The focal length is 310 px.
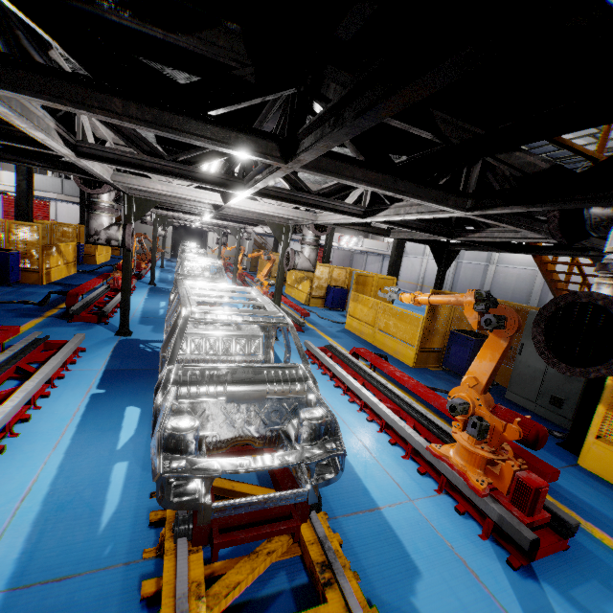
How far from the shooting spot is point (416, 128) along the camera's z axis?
9.26 feet

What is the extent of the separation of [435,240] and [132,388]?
7808mm

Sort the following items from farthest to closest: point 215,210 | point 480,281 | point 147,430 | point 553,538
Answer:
point 480,281, point 215,210, point 147,430, point 553,538

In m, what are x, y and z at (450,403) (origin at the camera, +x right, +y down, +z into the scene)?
(1.84, 1.24, 3.92)

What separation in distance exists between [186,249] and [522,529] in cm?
1865

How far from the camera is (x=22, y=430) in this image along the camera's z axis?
3.88m

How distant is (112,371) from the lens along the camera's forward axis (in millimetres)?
5777

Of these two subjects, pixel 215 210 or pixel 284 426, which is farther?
pixel 215 210

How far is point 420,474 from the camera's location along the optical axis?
4.20 m

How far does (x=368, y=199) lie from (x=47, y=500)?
17.8 feet

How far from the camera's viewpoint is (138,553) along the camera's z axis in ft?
8.66

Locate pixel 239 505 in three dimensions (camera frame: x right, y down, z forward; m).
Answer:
(-0.54, 1.60, 2.47)

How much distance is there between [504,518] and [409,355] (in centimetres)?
580

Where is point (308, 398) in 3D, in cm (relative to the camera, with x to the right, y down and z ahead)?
(3, 106, 352)

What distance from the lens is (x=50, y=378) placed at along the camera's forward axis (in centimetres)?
486

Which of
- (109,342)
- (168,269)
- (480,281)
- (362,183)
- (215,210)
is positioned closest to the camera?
(362,183)

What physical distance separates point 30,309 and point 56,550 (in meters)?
8.45

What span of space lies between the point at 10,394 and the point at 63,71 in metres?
4.56

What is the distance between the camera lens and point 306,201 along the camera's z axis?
15.3 ft

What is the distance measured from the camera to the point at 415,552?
3045mm

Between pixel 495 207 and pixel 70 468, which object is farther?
pixel 70 468

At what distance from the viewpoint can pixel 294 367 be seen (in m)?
3.78
